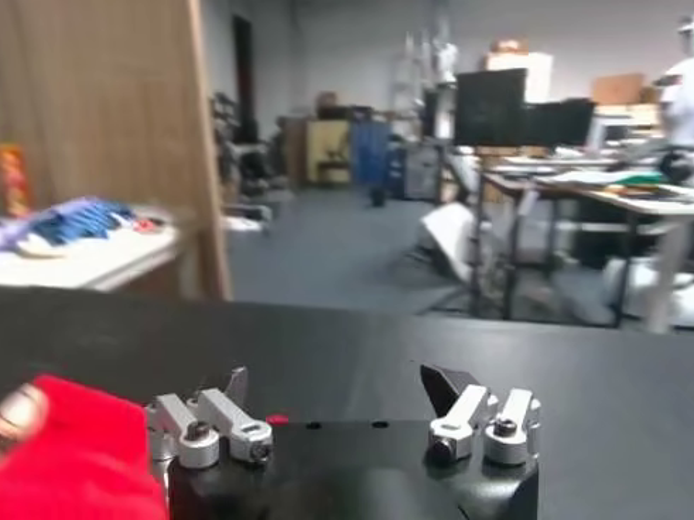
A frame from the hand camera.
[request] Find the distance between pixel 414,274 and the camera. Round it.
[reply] 347 centimetres.
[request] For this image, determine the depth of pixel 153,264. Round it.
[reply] 99 centimetres.
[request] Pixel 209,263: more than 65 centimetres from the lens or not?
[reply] Yep.
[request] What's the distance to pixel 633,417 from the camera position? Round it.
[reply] 41 centimetres.
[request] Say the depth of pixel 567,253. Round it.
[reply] 353 centimetres.
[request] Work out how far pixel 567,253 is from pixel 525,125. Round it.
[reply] 182 centimetres.
